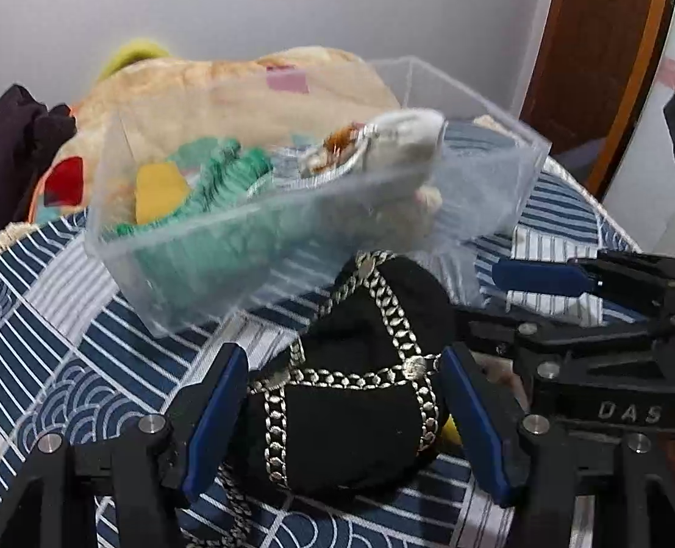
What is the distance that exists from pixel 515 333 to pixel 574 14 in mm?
2302

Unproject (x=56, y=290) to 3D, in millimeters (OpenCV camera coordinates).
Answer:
(-187, 14, 199)

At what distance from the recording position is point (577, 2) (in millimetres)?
1332

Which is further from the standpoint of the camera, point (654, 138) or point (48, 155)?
point (654, 138)

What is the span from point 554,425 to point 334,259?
144 millimetres

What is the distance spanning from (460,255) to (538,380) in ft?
0.478

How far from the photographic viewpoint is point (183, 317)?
0.596ft

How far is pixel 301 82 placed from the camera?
0.268 m

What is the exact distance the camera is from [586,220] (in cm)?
25.0

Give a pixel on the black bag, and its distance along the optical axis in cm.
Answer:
[351, 398], 12.1 cm

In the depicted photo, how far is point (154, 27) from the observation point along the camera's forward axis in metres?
1.037

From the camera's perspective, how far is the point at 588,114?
62.08 inches

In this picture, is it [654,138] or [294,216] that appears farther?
[654,138]

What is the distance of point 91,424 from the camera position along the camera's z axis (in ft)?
0.489

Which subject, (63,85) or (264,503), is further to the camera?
(63,85)

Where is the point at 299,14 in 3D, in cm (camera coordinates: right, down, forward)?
(-16.0, -103.4, 124.0)

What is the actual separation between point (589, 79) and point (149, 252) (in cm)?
221.7

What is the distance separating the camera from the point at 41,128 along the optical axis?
1.471ft
